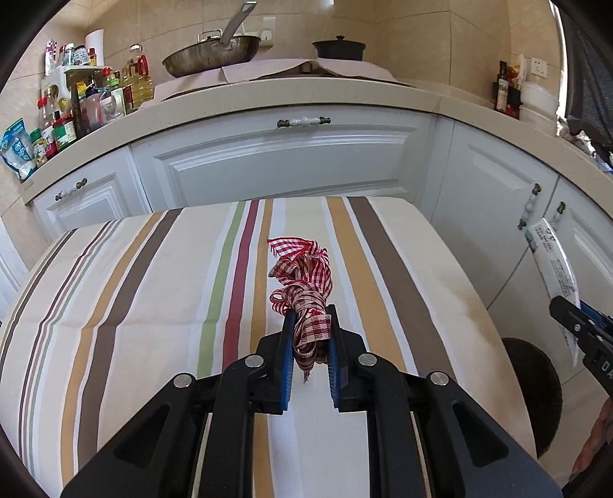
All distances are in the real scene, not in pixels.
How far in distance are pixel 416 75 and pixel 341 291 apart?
36.45 inches

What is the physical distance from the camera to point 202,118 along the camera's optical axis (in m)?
0.382

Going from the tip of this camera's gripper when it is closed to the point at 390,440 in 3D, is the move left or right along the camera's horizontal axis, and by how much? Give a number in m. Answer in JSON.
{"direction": "right", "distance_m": 0.020}

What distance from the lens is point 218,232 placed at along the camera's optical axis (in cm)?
27.7

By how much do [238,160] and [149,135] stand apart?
215mm

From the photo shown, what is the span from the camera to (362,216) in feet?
0.977

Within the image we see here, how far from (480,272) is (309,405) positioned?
64.1 cm

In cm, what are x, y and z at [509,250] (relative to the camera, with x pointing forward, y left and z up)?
(43.0, -49.8, 1.6)

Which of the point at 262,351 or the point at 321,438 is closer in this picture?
the point at 262,351

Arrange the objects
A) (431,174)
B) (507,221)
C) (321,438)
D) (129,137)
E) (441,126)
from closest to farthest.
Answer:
(321,438)
(129,137)
(507,221)
(441,126)
(431,174)

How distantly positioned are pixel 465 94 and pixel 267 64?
26.22 inches

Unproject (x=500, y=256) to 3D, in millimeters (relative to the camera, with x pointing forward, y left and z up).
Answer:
(464, -495, 3)

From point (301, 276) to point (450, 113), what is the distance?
654 mm

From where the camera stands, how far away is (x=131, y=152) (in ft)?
1.189

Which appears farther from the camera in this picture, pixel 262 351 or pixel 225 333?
pixel 225 333

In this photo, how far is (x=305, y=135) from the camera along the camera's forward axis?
48.5 centimetres

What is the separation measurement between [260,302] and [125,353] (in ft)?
0.456

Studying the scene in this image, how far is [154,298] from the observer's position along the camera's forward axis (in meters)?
0.196

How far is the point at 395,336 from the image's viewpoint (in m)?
0.168

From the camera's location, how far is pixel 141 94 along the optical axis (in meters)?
0.475

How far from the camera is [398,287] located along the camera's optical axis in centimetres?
20.6

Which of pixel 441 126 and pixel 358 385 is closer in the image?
pixel 358 385

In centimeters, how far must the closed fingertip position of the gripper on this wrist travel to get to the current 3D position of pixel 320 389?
5.5

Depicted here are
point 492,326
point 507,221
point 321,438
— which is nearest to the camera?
point 321,438

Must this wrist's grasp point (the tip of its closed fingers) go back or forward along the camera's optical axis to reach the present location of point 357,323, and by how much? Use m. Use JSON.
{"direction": "forward", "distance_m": 0.048}

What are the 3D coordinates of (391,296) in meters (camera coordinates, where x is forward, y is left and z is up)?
(0.197, -0.072, -0.034)

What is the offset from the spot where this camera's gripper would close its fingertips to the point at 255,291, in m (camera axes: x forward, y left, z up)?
(0.075, 0.048, 0.004)
